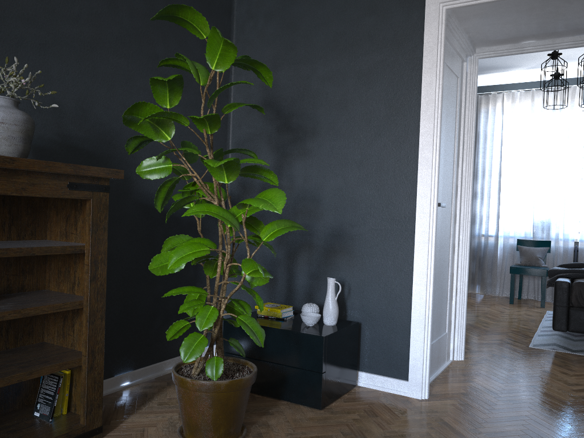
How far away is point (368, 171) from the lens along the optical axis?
3026 millimetres

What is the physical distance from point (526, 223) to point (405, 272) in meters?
4.53

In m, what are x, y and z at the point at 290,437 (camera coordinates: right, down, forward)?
(-0.01, 0.95, 2.29)

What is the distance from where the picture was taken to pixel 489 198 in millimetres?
6960

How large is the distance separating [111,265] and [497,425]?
7.05 ft

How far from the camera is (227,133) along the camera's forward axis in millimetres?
3528

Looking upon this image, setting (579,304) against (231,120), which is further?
(579,304)

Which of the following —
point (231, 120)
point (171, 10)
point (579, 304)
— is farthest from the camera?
point (579, 304)

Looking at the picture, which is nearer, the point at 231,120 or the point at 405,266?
the point at 405,266

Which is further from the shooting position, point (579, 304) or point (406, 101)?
point (579, 304)

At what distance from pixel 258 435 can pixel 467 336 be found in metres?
2.73

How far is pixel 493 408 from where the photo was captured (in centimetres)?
274

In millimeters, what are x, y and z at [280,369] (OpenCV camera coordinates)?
(-63, 765, 2720)

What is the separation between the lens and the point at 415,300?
9.33 feet

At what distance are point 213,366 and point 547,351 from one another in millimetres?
3060

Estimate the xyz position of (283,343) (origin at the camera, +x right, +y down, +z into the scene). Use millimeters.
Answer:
(-47, 621, 2710)

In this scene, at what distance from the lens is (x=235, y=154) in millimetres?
3528

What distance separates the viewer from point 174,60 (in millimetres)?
2278

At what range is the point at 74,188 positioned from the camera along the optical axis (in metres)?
2.03

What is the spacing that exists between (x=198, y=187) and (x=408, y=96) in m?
1.37

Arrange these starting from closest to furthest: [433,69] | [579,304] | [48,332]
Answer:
[48,332]
[433,69]
[579,304]

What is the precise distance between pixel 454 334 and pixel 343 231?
1.25 m

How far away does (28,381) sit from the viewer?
2300 millimetres
